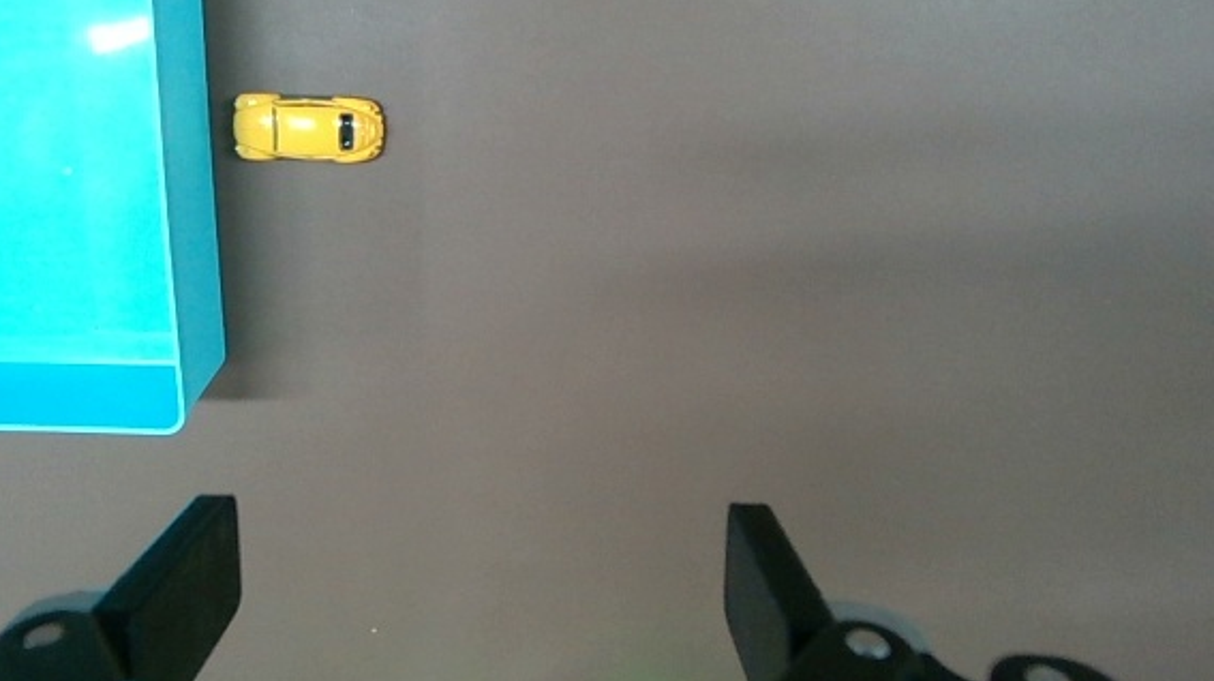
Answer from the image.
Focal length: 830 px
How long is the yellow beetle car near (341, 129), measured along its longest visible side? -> Approx. 10.5 centimetres
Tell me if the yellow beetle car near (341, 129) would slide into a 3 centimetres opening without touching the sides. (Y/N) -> N
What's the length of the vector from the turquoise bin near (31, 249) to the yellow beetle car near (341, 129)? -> Approx. 26.6 centimetres
